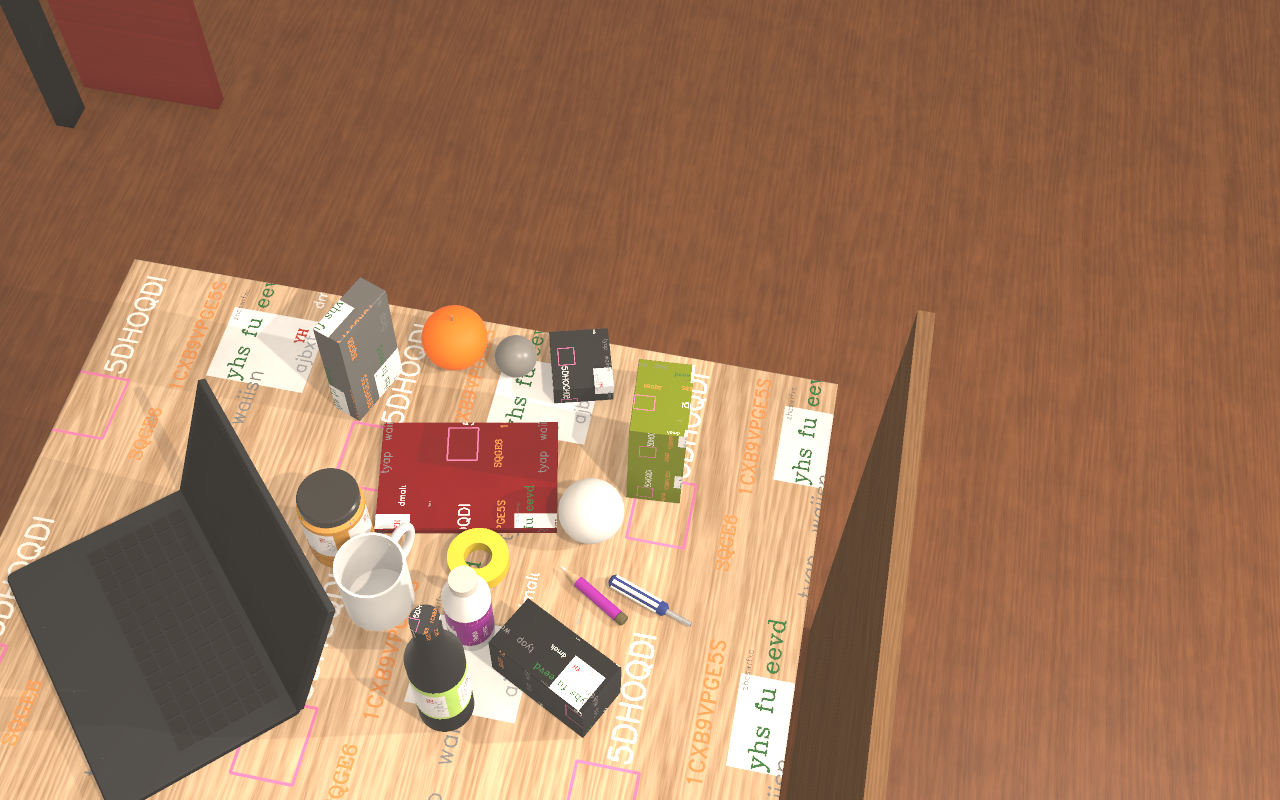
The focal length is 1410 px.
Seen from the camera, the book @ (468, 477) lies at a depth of 165cm.
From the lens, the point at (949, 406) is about 265cm away.
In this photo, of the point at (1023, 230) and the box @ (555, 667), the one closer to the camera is the box @ (555, 667).
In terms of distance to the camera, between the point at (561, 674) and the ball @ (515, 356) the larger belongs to the ball @ (515, 356).
